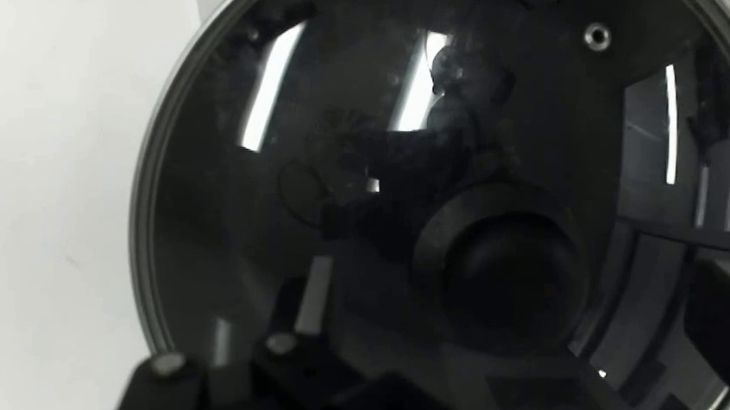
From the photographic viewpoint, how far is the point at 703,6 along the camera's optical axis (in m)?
0.225

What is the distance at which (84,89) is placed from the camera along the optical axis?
33.4cm

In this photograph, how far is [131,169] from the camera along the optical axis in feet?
1.123

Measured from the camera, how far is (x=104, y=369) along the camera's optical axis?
361mm

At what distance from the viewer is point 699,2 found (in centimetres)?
22.5

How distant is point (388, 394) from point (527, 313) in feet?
0.362

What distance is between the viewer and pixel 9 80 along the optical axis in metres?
0.332

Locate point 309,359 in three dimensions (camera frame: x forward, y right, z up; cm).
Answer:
(11.2, -1.0, -2.7)

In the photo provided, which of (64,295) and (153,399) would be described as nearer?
(153,399)

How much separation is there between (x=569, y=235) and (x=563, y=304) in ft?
0.070

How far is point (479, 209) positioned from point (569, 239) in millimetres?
29

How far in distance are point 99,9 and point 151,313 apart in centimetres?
17.1

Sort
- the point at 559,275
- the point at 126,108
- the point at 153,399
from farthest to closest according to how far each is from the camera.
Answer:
the point at 126,108 > the point at 559,275 > the point at 153,399

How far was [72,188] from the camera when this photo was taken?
343 millimetres

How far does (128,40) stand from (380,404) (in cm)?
29.1

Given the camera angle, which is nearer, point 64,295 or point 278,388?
point 278,388

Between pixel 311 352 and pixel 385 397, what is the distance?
24mm

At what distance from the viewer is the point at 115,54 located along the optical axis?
1.087 feet

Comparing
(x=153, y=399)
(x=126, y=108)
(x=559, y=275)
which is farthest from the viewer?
(x=126, y=108)

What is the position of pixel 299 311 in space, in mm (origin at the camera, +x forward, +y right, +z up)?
(132, -13, -22)

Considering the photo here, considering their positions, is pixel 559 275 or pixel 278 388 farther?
pixel 559 275

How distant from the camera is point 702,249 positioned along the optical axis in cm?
25.3

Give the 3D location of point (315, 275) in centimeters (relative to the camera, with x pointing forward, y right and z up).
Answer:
(14.3, -1.1, -1.6)
